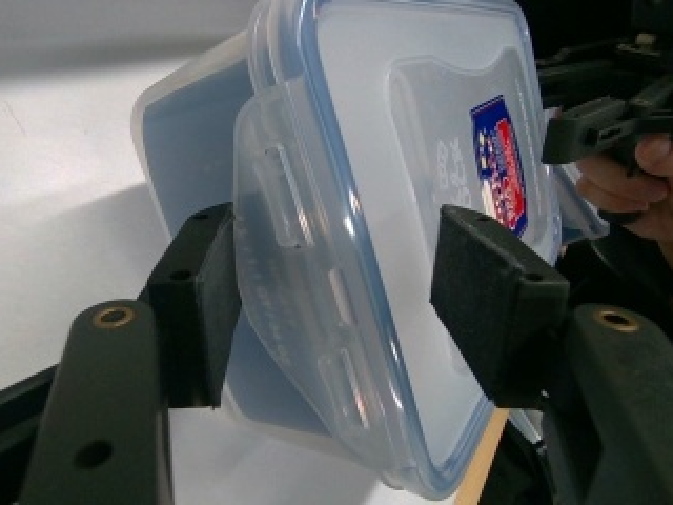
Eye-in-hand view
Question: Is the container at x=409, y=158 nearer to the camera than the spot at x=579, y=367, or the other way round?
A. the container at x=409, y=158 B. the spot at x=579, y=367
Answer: B

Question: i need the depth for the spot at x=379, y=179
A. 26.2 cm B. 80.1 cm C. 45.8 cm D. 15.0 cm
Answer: D

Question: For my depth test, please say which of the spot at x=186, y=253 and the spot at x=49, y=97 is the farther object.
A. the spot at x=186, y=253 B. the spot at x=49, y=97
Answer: B

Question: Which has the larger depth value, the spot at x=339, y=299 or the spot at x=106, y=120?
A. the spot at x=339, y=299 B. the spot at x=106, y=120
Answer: B

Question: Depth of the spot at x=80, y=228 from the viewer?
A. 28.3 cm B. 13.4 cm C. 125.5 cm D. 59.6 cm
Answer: B

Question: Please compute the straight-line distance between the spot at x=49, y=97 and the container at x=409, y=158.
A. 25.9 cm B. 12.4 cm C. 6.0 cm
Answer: B

